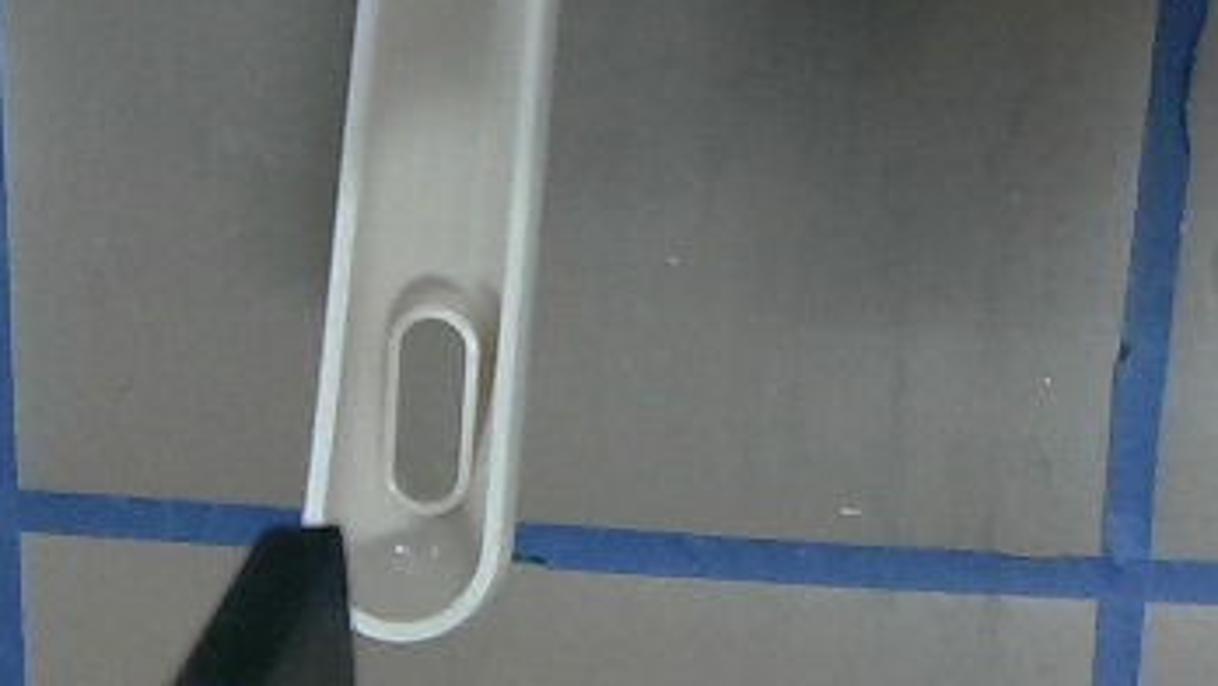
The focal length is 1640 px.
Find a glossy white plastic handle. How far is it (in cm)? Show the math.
Position in the image: (418, 432)
Edges: (342, 200), (538, 213)
Span in pixels = √((538 - 342)² + (213 - 200)²) = 196 px
Physical span ≈ 2.9 cm
Distance from the camera = focal length × physical span / span in pixels = 1640 × 2.9 / 196 = 24.3 cm
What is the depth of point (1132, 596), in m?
0.348
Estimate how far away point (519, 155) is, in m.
0.251
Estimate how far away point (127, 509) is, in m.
0.348
